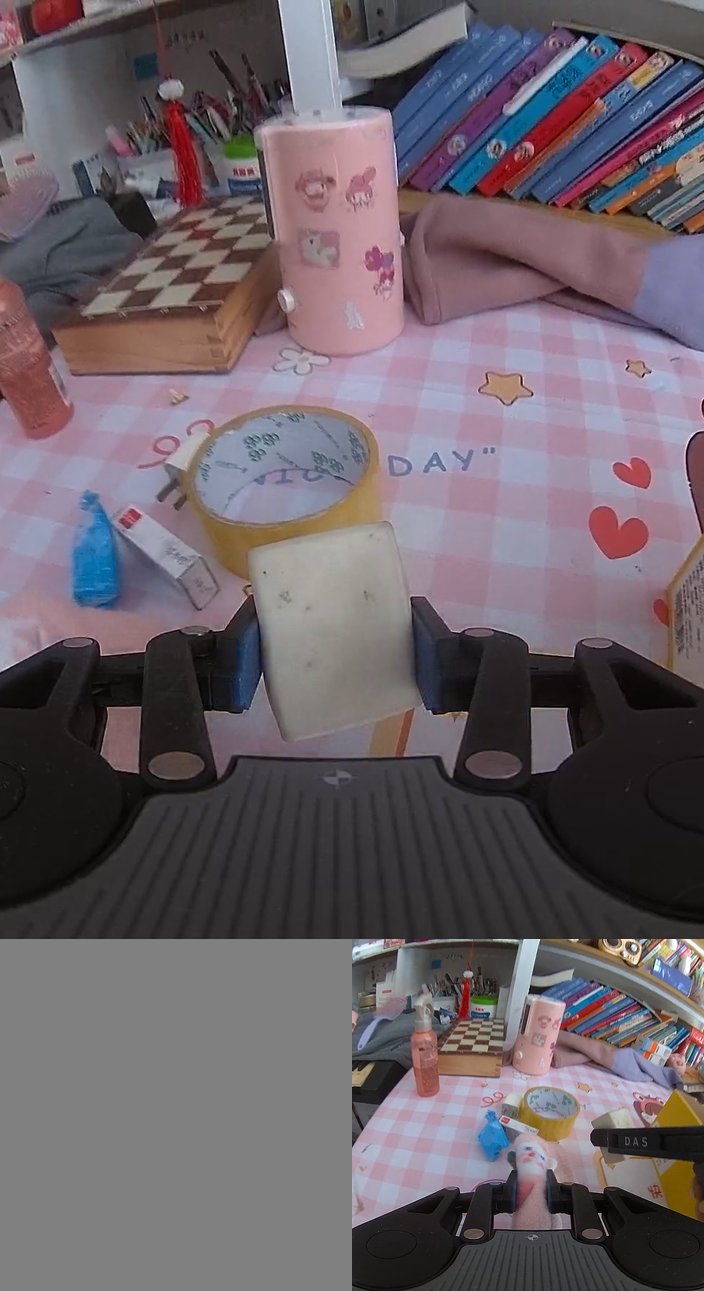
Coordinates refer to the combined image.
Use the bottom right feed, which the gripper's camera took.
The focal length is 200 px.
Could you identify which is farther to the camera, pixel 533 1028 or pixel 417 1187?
pixel 533 1028

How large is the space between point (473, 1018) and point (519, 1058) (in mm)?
270

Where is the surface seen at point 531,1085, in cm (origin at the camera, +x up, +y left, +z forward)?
(5.9, -0.7, 40.2)

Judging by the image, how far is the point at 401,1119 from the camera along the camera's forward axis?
0.893ft

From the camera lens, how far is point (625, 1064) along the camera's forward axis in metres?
0.519

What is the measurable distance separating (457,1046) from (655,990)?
685 mm

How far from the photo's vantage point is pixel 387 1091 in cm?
33.0

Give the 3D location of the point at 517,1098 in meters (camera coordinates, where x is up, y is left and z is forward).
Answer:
(0.026, 0.017, 0.319)

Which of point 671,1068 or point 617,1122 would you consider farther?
point 671,1068

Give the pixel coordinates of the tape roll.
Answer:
(551, 1112)

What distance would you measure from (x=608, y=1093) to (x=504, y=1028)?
0.316 m

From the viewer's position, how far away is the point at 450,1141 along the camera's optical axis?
26.3 centimetres

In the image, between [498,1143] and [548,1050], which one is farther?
[548,1050]

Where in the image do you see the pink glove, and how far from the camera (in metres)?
(533, 1171), 0.125 metres

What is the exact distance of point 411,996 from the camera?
54.5cm

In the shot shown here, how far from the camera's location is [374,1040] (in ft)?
1.136

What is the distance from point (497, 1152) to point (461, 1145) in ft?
0.180

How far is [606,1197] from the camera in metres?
0.086

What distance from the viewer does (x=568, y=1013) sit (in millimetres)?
578
